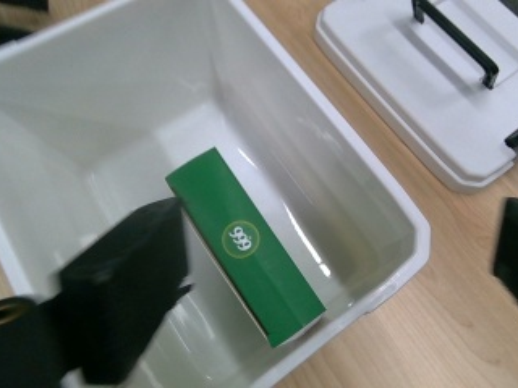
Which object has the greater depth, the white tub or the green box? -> the white tub
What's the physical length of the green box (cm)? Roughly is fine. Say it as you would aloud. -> nine centimetres
